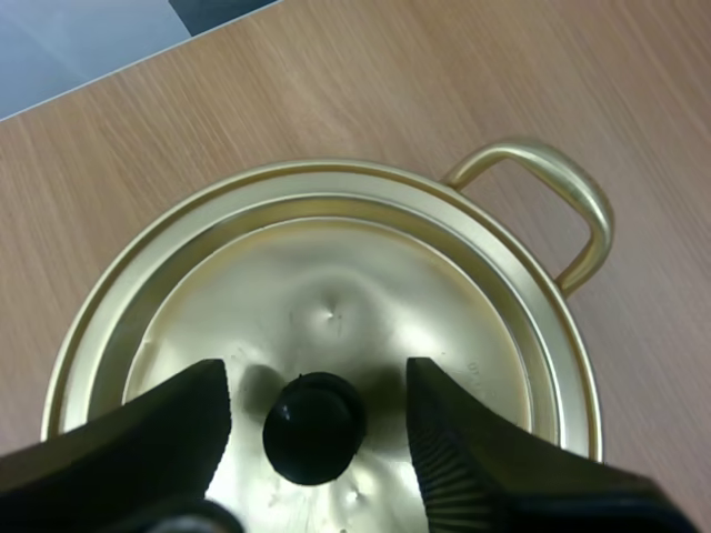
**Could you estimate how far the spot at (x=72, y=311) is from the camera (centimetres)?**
20.9 centimeters

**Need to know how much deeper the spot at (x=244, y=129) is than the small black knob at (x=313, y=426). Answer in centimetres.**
11.2 centimeters

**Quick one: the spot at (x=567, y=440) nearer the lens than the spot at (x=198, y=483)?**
Nope

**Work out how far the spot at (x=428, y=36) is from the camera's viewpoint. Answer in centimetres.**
23.3 centimeters

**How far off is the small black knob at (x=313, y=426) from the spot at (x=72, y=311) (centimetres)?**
16.2 centimeters

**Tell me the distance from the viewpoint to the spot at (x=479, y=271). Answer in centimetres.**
14.0 centimeters

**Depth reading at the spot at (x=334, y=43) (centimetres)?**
23.2 centimeters

